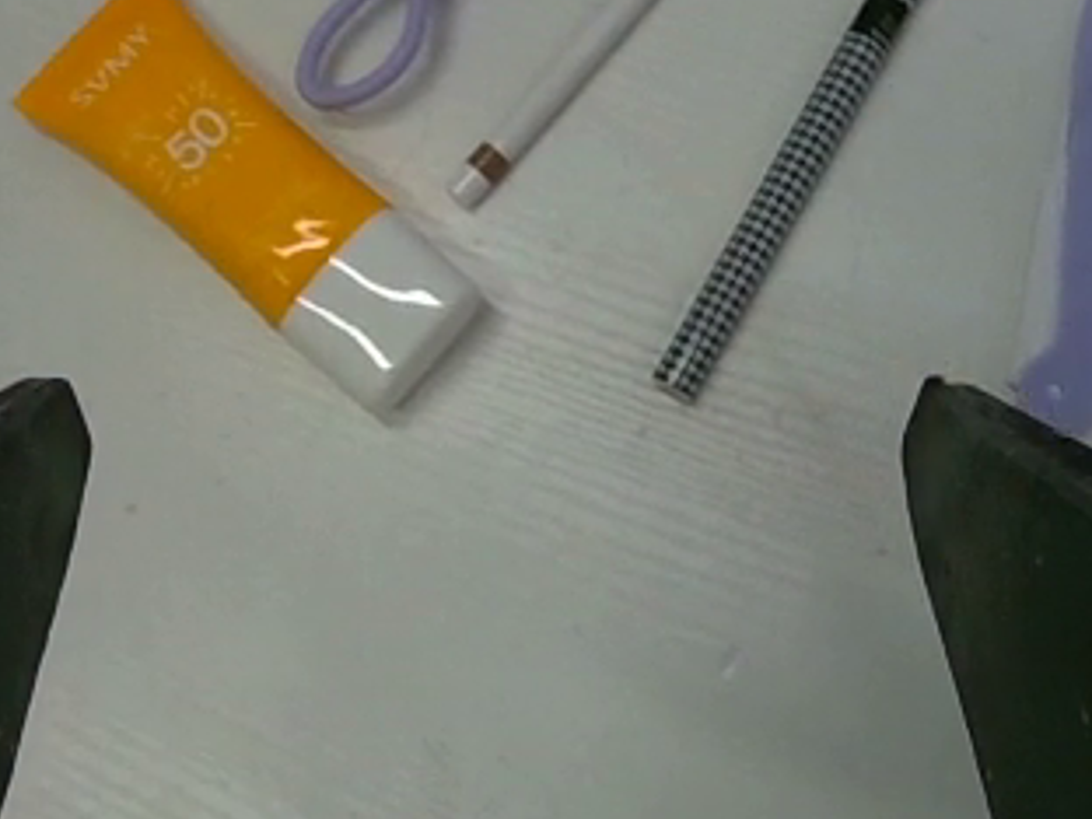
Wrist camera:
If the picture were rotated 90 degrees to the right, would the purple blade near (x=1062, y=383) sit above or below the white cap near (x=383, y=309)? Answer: below
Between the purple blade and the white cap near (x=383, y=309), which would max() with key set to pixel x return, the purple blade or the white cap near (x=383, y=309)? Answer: the purple blade
